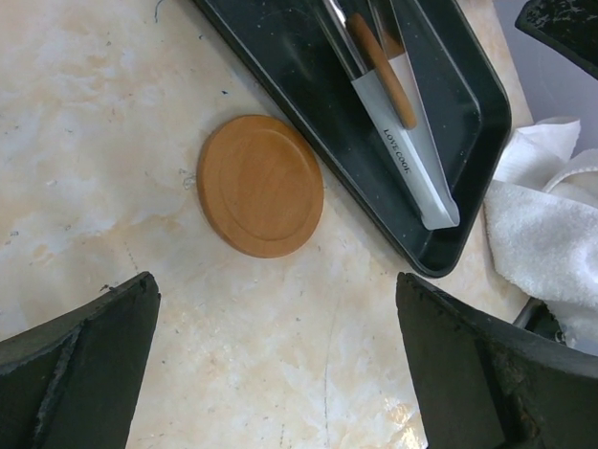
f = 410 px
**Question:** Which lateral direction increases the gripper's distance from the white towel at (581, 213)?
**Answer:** left

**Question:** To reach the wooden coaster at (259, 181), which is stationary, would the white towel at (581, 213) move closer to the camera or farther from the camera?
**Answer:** closer

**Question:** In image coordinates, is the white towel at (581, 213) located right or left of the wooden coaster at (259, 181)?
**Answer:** right

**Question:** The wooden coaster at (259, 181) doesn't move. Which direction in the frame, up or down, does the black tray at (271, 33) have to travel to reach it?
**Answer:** down

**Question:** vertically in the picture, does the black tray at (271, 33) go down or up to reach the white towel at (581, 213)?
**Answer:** down

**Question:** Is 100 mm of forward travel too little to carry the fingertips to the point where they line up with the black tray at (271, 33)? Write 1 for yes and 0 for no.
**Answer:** 1

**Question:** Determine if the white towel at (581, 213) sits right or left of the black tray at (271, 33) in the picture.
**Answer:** right

